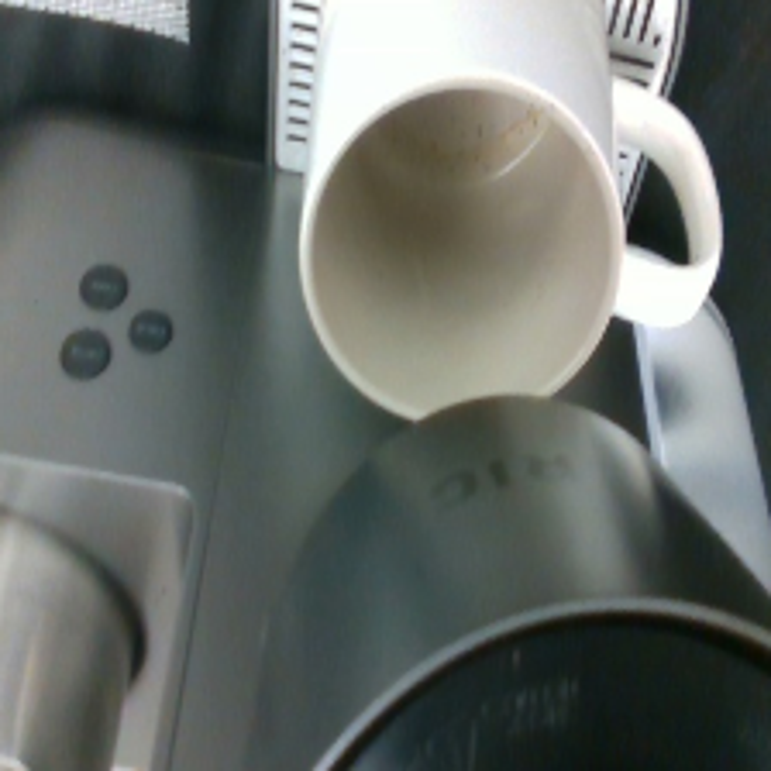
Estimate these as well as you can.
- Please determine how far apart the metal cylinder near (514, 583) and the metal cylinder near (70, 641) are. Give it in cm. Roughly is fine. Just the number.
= 21
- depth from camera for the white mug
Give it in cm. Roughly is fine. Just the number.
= 32
